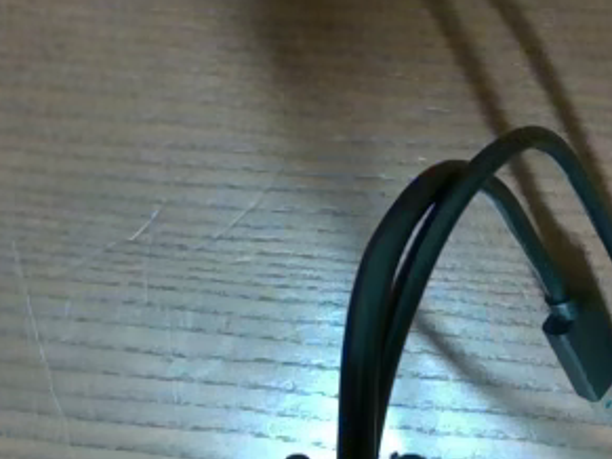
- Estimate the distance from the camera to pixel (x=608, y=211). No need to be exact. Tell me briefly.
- The image puts pixel (x=608, y=211) at a depth of 17 centimeters.
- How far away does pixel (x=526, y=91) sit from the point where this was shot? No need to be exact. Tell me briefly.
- Along the camera's viewing axis, pixel (x=526, y=91) is 16 centimeters out.
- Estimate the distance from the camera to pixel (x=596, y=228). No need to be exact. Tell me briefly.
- The distance from the camera to pixel (x=596, y=228) is 17 centimeters.
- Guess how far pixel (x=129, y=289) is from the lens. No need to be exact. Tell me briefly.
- Pixel (x=129, y=289) sits 18 centimeters from the camera.
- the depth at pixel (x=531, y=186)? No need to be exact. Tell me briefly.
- The camera sees pixel (x=531, y=186) at a depth of 17 centimeters.
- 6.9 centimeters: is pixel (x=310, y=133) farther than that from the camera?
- yes
